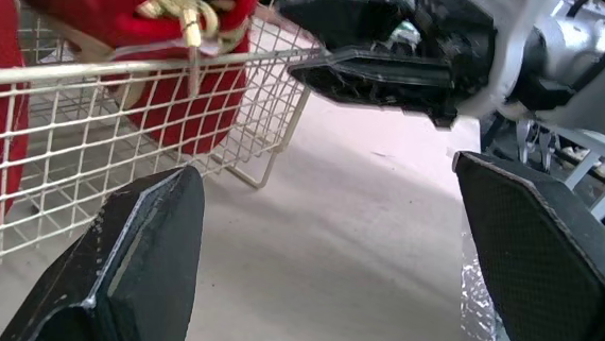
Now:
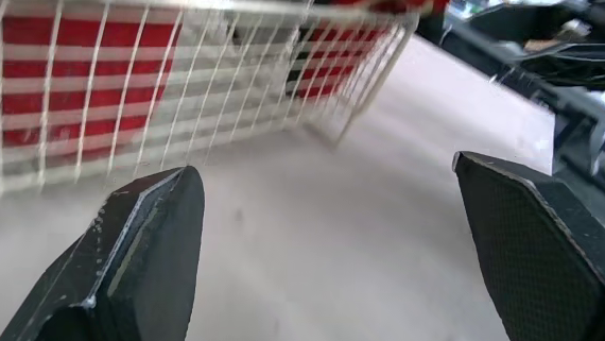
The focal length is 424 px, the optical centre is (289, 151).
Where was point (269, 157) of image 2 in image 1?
hidden
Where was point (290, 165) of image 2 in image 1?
[207, 220]
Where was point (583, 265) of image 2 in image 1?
on the gripper
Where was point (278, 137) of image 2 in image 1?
hidden
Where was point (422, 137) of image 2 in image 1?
[351, 164]
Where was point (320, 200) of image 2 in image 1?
[242, 256]
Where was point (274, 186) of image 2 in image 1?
hidden
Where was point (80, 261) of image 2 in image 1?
on the gripper
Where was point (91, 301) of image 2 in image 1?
on the gripper
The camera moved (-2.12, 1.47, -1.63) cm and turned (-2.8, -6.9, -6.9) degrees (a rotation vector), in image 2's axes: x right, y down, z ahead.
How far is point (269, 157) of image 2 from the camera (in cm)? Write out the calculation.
In image 1: hidden, so can't triangulate
Depth: about 25.5 cm
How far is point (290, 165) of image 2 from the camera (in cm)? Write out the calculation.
In image 1: (207, 220)
Lens distortion: small
With the camera's turn undone = (207, 220) rotated by (2.8, 6.9, 6.9) degrees = (253, 191)
Disparity in x = 253 - 290 = -37 px
Pixels from centre = 253 - 289 = -36 px
Depth = (focal length * move right - pixels from centre * move ahead) / disparity = (424 * (-2.12) - (-36) * (-1.63)) / (-37) = (-898.88 - 58.68) / (-37) = -957.56 / (-37) = 25.9 cm
